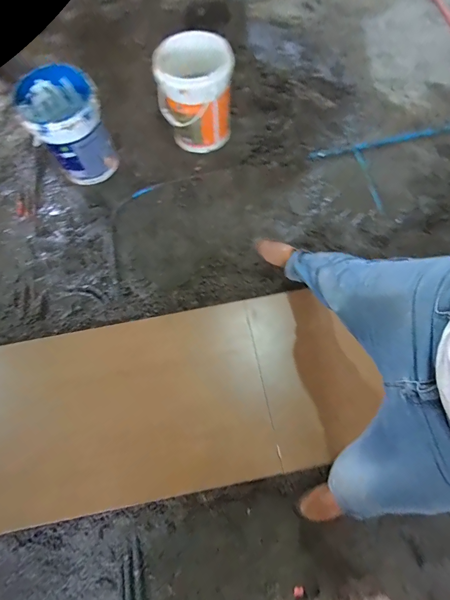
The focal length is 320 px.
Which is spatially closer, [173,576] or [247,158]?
[173,576]

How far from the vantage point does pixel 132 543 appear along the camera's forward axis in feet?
3.229

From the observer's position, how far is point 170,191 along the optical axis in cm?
146.3

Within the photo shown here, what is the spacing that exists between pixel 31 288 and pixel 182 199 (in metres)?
0.744

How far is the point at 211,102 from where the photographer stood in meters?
1.276

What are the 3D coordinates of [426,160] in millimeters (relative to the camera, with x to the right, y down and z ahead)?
(921, -639, 1458)

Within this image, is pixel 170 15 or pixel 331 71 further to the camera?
pixel 170 15

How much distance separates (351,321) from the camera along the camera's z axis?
0.711 m

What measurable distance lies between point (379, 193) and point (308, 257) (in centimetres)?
71.4

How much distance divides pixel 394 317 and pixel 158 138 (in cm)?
152.5

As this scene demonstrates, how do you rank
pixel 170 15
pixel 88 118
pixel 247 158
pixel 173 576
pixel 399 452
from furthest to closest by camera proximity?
pixel 170 15 > pixel 247 158 > pixel 88 118 > pixel 173 576 > pixel 399 452

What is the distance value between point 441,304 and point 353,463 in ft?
1.201

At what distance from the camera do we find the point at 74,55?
183.7 cm

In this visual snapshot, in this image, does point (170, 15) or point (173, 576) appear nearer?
point (173, 576)

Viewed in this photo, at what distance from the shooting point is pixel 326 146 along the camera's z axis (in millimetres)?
1506

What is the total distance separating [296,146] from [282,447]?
1.344m

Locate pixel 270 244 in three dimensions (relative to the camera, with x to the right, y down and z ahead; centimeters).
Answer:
(16.5, -20.1, 115.6)

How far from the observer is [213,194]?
1.423m

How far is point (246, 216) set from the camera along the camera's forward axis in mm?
1412

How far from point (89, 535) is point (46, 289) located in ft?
2.943

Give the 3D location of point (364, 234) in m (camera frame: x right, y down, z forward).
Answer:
(0.605, -0.286, 1.384)

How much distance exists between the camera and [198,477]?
3.875ft

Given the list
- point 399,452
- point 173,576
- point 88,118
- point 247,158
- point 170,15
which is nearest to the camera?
point 399,452
